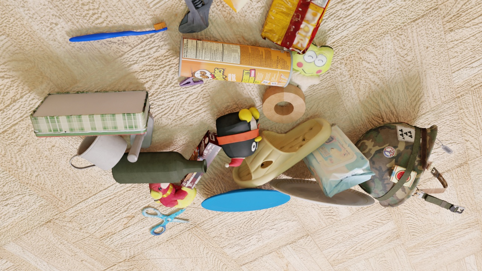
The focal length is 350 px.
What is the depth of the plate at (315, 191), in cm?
81.8
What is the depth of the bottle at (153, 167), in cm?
77.8
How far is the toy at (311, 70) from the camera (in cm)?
72.4
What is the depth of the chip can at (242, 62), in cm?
68.0
